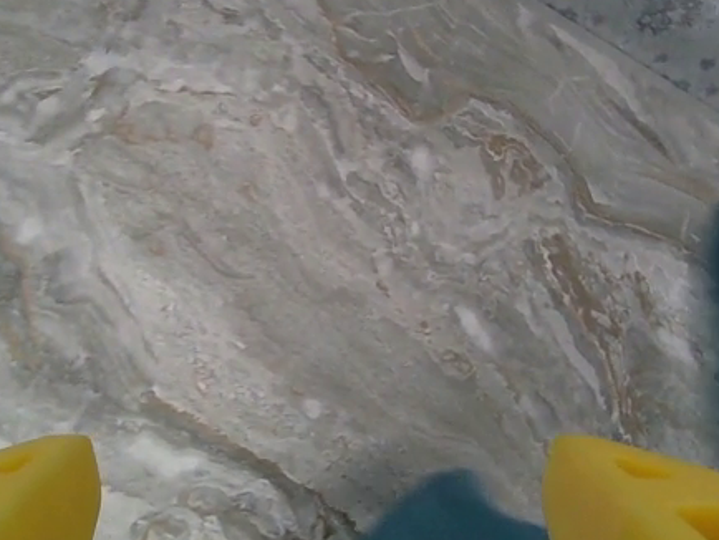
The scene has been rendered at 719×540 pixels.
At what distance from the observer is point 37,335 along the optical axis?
12.38 inches

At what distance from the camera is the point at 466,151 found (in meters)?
0.435

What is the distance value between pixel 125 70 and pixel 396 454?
0.878 feet

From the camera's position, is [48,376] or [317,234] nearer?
[48,376]

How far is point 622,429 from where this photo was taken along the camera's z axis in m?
0.428

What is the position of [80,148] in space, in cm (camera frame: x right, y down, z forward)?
(-15.3, -6.7, 34.2)

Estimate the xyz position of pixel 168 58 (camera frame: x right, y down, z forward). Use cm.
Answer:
(-11.4, -12.6, 37.3)

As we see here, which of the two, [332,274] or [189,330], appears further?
[332,274]

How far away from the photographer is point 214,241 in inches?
14.11

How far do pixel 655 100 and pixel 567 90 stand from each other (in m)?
0.082

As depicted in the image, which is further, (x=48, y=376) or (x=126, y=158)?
(x=126, y=158)

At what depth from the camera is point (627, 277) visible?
45.9cm

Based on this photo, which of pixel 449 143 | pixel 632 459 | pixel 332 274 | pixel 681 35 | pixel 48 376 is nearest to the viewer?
pixel 632 459

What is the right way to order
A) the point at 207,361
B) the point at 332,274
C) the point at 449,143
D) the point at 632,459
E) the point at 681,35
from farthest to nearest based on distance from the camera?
the point at 681,35, the point at 449,143, the point at 332,274, the point at 207,361, the point at 632,459

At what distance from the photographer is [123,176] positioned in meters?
0.347

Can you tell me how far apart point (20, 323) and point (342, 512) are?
0.629 feet

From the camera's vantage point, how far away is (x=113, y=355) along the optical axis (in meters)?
0.325

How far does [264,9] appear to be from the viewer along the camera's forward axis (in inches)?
15.91

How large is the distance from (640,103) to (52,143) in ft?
1.381

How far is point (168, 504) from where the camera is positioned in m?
0.320

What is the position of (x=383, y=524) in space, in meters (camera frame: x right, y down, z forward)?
(0.012, 0.134, 0.353)

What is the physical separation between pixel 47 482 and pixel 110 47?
341 millimetres

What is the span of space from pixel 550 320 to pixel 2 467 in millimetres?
387
